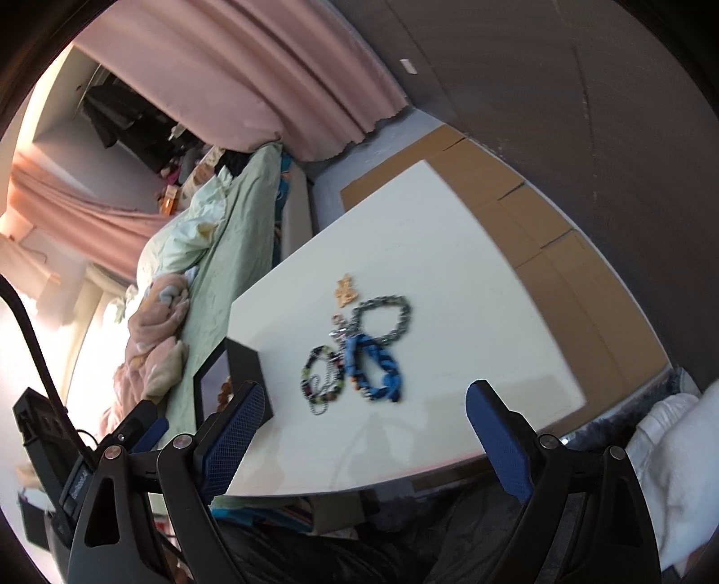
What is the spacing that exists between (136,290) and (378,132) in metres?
2.28

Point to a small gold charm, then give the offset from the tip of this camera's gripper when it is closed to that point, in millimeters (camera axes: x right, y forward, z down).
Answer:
(345, 290), offset (-23, 202, -58)

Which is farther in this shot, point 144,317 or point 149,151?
point 149,151

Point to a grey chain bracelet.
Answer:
(387, 315)

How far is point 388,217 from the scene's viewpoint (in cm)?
34.6

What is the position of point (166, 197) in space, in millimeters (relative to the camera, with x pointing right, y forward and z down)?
(-1431, 1522, -807)

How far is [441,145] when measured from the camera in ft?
3.60

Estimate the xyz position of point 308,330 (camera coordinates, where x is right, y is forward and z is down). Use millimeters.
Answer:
(-70, 346, 28)

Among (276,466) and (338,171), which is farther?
(338,171)

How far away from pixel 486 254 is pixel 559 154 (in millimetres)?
538

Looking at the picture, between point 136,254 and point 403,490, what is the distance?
97.89 inches

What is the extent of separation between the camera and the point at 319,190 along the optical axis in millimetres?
1568

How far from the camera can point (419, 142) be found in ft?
3.98

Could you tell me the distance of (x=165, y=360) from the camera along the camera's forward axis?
52.2cm

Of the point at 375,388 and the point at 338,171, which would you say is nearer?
the point at 375,388

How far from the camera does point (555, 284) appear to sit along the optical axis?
0.57 meters

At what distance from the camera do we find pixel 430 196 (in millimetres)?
316

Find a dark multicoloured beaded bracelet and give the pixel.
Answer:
[321,378]

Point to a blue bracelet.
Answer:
[373,369]

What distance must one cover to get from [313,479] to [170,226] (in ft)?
6.04

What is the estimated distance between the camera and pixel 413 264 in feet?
0.94
